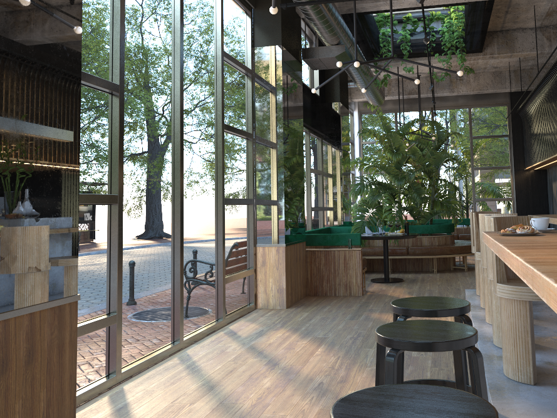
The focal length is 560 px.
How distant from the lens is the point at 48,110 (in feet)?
9.54

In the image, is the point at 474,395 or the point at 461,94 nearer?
the point at 474,395

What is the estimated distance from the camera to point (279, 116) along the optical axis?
22.7 ft

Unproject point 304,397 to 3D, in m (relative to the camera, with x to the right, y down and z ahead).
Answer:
(0.17, 1.20, 3.70)

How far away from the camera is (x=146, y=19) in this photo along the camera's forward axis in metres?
4.66

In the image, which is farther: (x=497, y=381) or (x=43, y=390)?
(x=497, y=381)

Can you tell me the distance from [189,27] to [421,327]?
13.5ft

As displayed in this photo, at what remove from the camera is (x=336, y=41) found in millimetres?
7539

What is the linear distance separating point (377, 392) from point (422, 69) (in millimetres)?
12246

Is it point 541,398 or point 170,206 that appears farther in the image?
point 170,206

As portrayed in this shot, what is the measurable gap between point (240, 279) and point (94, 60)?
338 cm

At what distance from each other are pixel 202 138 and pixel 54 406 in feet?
10.5

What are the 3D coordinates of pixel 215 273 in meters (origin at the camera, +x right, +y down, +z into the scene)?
(-0.65, 0.66, 5.99)

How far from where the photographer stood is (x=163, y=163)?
16.2 feet

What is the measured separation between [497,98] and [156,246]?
11.5 meters

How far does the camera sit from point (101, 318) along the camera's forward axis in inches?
158

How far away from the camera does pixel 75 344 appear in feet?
10.3

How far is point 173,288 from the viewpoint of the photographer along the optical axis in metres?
5.11

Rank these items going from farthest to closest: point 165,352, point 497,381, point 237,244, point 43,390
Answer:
point 237,244 → point 165,352 → point 497,381 → point 43,390

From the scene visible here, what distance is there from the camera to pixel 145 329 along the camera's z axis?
184 inches

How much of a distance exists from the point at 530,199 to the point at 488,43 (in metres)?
5.10

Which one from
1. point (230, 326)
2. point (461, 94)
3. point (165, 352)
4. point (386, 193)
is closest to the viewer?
point (165, 352)

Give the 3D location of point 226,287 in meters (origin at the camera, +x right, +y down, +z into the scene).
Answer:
(-0.56, 0.85, 6.28)
